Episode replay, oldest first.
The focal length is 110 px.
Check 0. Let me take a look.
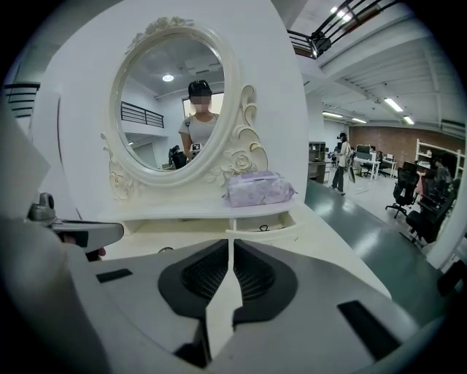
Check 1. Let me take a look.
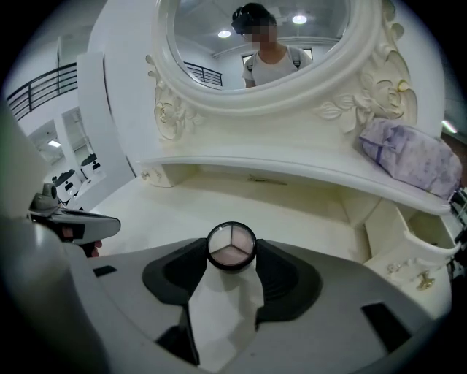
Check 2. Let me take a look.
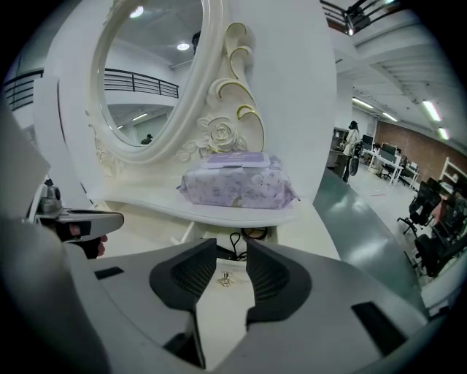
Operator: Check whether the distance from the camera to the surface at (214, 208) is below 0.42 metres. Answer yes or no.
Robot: yes
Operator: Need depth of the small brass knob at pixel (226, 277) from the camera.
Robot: approx. 0.12 metres
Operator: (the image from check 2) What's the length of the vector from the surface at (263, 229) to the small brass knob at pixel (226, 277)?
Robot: approx. 0.11 metres
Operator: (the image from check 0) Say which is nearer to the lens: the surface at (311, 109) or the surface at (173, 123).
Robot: the surface at (311, 109)
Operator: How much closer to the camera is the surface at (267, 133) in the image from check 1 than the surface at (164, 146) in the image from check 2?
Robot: 0.03 metres
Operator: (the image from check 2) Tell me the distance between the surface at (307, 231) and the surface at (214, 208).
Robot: approx. 0.22 metres
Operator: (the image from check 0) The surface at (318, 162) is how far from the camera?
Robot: approx. 2.90 metres
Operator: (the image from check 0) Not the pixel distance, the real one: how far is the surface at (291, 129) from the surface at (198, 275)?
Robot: approx. 0.45 metres
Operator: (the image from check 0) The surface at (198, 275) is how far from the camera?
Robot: approx. 0.06 metres
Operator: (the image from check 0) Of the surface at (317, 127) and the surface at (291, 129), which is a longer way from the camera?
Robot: the surface at (317, 127)
